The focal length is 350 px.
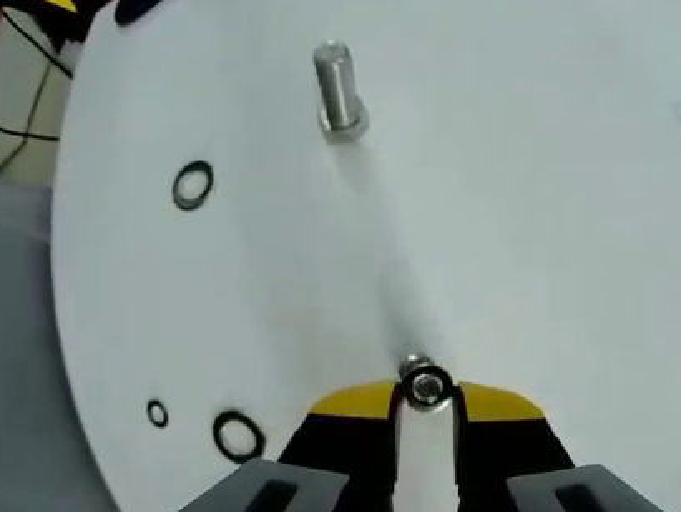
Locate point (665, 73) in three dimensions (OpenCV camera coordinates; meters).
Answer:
(0.307, -0.179, 0.198)

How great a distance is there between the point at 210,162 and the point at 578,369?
272 mm

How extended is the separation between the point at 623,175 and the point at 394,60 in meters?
0.189

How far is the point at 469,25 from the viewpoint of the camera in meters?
0.229

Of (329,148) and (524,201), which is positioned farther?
(329,148)

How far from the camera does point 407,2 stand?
242 mm

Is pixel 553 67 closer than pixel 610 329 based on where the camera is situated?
No

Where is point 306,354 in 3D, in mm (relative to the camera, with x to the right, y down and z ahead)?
(-20, 55, 192)

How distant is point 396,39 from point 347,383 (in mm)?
243

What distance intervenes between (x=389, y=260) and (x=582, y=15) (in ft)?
1.012

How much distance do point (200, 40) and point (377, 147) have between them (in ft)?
0.679

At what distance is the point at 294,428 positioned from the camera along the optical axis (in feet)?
0.604

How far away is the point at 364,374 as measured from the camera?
18.5 cm

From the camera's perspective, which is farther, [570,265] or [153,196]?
[153,196]

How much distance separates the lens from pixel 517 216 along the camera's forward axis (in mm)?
191

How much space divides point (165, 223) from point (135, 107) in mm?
126

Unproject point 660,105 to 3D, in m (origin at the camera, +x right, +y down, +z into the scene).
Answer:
(0.274, -0.132, 0.192)

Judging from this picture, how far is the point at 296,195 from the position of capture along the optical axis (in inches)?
8.37

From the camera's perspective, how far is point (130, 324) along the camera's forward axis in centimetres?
21.1

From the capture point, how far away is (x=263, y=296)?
0.663 feet

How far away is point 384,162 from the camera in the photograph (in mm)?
210
